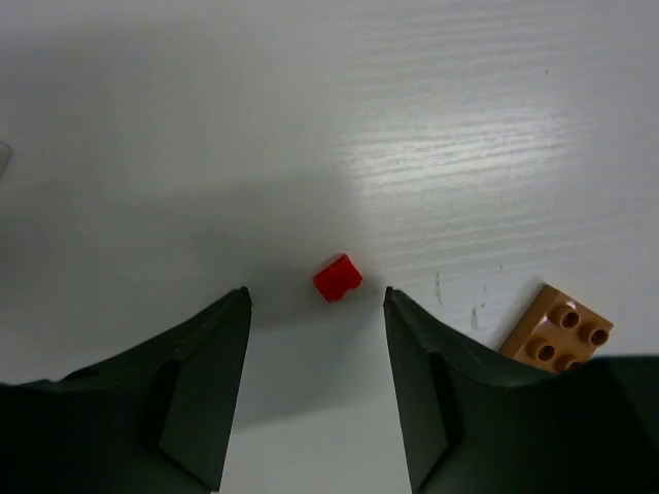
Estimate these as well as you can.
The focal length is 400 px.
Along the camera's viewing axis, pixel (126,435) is 62 millimeters out.
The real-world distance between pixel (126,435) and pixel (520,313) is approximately 152 millimeters.
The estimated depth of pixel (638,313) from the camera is 175 millimeters.
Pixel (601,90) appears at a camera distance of 148 millimeters.
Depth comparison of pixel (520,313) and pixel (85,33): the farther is pixel (520,313).
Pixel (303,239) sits 149 millimeters from the camera.
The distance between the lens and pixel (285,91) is 136 millimeters.
